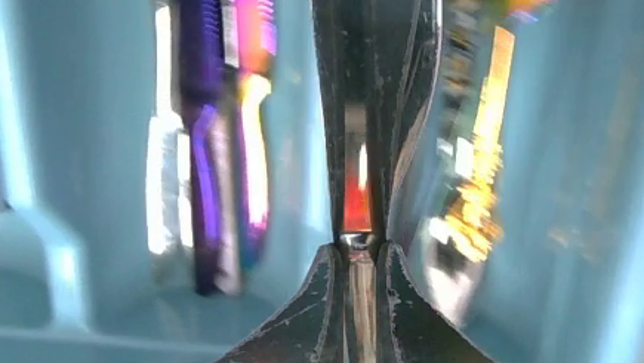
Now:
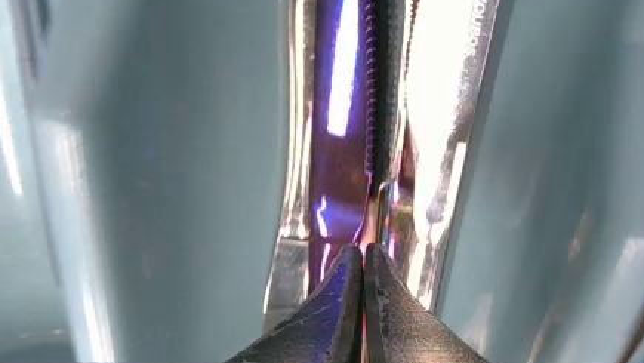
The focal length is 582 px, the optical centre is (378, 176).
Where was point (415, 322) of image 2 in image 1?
on the gripper
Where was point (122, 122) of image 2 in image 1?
out of view
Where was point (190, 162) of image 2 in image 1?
[82, 41]
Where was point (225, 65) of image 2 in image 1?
out of view
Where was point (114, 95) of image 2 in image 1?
out of view
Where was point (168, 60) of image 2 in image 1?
out of view
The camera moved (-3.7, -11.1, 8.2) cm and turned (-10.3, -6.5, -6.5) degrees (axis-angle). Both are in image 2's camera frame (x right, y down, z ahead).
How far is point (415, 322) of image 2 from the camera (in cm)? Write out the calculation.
In image 1: it moves with the camera, so can't triangulate
Depth by eye ≈ 9.3 cm
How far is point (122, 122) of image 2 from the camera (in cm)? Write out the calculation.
In image 1: out of view, so can't triangulate
Depth by eye ≈ 13.3 cm
